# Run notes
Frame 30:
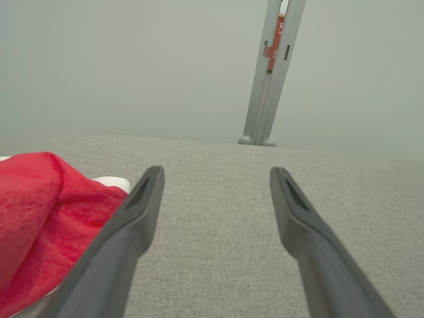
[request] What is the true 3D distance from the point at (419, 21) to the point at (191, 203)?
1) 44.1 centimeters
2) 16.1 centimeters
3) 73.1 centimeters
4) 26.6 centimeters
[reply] 3
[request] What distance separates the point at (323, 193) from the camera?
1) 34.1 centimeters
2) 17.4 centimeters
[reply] 1
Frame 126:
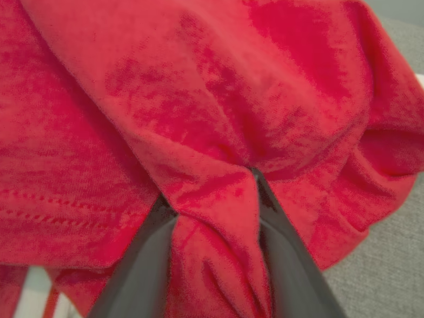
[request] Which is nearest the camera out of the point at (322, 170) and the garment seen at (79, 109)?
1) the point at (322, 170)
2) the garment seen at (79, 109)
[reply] 2
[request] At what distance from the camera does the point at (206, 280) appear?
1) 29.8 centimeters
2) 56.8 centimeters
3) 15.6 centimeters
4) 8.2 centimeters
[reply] 4
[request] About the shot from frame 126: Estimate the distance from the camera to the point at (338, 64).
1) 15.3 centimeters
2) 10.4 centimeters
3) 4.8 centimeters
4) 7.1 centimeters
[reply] 2
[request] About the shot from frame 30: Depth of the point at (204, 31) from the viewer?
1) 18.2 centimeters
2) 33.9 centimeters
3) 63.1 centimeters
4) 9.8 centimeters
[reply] 3
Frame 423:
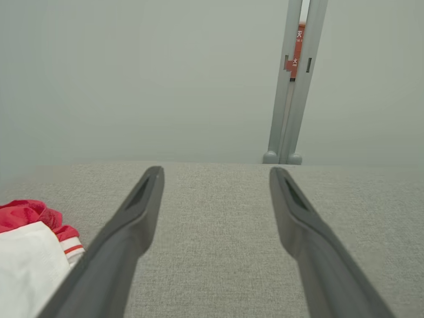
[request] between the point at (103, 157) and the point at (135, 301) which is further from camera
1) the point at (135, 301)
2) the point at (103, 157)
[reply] 2
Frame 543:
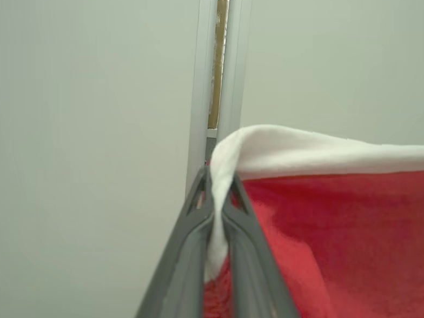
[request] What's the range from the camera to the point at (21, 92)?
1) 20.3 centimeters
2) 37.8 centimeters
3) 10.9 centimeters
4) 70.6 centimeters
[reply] 2
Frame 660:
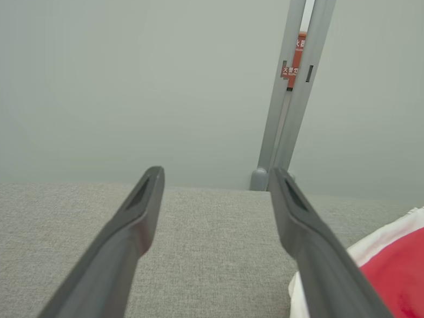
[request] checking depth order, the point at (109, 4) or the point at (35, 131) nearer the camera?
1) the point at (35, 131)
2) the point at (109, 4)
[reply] 2
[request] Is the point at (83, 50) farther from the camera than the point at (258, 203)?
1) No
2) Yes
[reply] 2
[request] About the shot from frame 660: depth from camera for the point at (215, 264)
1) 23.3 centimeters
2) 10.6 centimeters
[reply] 1
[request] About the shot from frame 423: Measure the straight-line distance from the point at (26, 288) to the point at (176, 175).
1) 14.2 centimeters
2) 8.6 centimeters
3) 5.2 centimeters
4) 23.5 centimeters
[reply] 4
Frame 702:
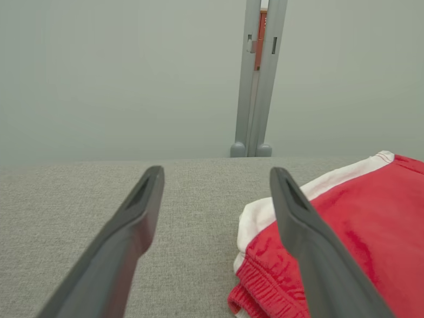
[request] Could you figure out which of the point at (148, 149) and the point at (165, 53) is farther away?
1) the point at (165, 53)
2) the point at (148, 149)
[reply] 2
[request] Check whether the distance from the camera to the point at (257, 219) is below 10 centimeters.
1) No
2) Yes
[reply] 1
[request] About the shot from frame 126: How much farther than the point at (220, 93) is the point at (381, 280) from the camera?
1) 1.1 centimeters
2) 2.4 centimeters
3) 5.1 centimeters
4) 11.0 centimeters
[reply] 2
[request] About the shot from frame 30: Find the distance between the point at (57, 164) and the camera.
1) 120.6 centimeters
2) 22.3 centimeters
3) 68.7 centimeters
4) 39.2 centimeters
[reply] 2
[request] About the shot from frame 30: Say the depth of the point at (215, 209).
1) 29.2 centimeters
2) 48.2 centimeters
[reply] 1
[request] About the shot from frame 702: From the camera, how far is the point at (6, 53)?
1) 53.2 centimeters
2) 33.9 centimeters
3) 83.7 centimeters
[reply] 1
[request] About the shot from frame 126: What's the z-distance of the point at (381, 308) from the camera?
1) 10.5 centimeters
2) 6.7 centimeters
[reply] 1
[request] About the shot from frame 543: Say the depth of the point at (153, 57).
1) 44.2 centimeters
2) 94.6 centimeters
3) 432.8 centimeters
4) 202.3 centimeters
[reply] 1
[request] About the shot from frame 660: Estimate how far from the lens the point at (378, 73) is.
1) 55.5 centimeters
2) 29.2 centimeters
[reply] 1
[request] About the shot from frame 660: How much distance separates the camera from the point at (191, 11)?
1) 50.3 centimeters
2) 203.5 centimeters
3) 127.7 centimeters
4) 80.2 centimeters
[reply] 1
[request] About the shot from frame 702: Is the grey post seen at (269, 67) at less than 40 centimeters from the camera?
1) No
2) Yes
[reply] 1
